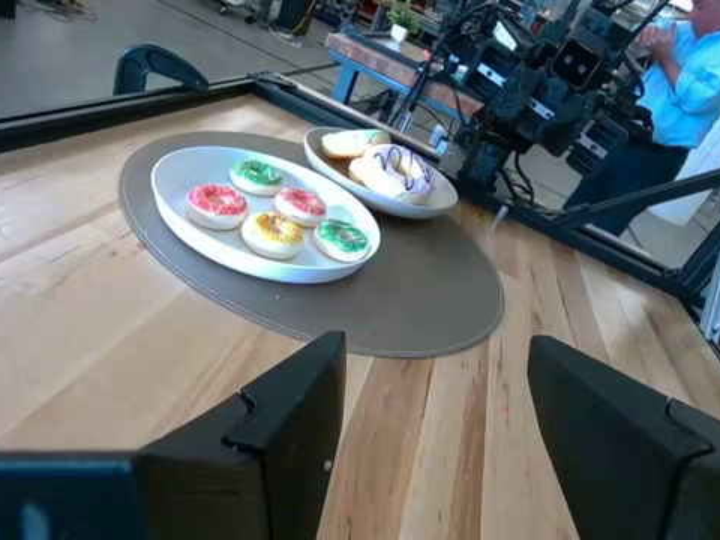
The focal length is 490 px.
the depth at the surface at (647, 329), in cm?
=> 58.4
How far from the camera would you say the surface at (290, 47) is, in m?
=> 4.487
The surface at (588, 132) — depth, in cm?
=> 53.6
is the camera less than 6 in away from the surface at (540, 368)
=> yes
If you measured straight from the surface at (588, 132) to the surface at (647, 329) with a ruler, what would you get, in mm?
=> 259
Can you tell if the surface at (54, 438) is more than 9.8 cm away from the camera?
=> yes
